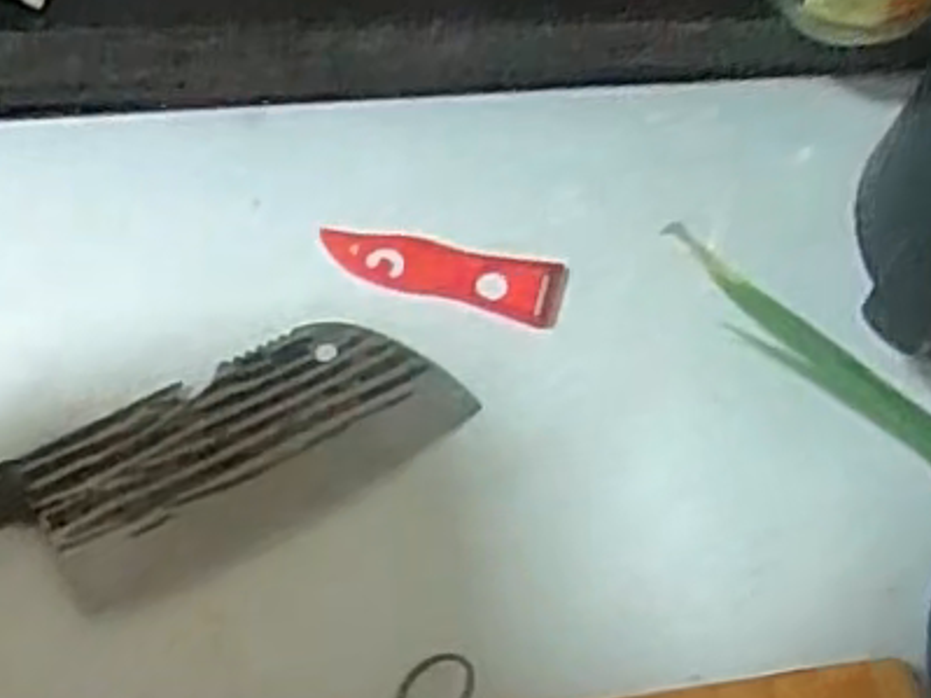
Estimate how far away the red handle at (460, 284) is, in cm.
56.5
